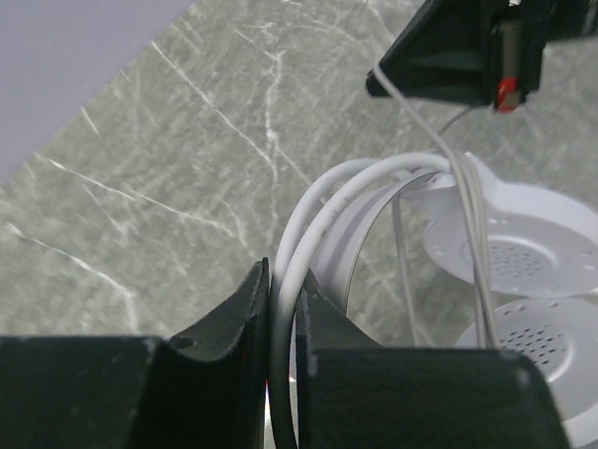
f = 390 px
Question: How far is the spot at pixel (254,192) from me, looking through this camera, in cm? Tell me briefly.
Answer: The spot at pixel (254,192) has a depth from the camera of 48 cm.

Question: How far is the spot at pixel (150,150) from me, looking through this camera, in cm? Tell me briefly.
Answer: The spot at pixel (150,150) has a depth from the camera of 52 cm.

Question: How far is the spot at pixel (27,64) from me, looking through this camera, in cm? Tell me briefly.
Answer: The spot at pixel (27,64) has a depth from the camera of 48 cm.

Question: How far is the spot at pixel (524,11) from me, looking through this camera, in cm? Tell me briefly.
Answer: The spot at pixel (524,11) has a depth from the camera of 17 cm.

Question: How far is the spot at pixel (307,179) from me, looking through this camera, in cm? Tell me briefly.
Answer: The spot at pixel (307,179) has a depth from the camera of 48 cm.

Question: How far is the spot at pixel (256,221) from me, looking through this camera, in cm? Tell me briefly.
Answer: The spot at pixel (256,221) has a depth from the camera of 47 cm.

